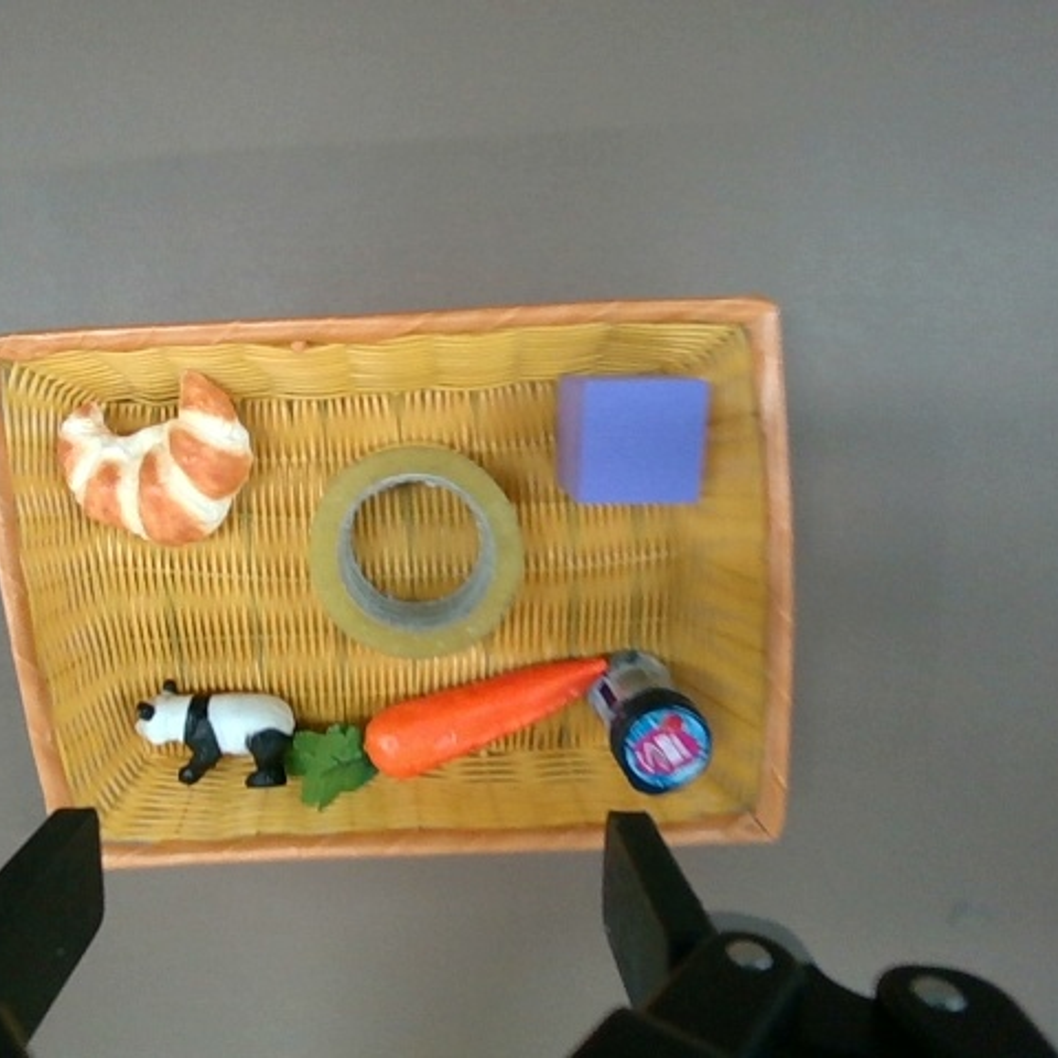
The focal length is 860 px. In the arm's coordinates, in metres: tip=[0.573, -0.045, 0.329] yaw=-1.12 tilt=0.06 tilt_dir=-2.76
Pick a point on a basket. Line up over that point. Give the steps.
Basket: pixel (113, 616)
Spot straight below the gripper: (391, 561)
Offset right in the picture ≈ -0.161 m
Offset up in the picture ≈ -0.029 m
Picture right, in the arm's axes = (cos(yaw), sin(yaw)) = (cos(-1.12), sin(-1.12)) = (0.436, -0.900)
Picture up, in the arm's axes = (-sin(yaw), cos(yaw)) = (0.900, 0.436)
Move = offset right * picture right + offset up * picture up = -0.161 * (0.436, -0.900) + (-0.029) * (0.900, 0.436) = (-0.096, 0.132) m
Goal = tip + move = (0.573, -0.045) + (-0.096, 0.132) = (0.477, 0.087) m
Distance to move = sqrt((-0.096)^2 + 0.132^2) = 0.163 m
Lined up to begin with (within 0.02 m)? 0.163 >= 0.02, so no
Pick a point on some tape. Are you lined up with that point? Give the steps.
Tape: pixel (395, 627)
Spot straight below the gripper: (391, 561)
Offset right in the picture ≈ 0.003 m
Offset up in the picture ≈ -0.027 m
Picture right, in the arm's axes = (cos(yaw), sin(yaw)) = (cos(-1.12), sin(-1.12)) = (0.436, -0.900)
Picture up, in the arm's axes = (-sin(yaw), cos(yaw)) = (0.900, 0.436)
Move = offset right * picture right + offset up * picture up = 0.003 * (0.436, -0.900) + (-0.027) * (0.900, 0.436) = (-0.023, -0.014) m
Goal = tip + move = (0.573, -0.045) + (-0.023, -0.014) = (0.550, -0.059) m
Distance to move = sqrt((-0.023)^2 + (-0.014)^2) = 0.027 m
Lined up (within 0.02 m)? 0.027 >= 0.02, so no
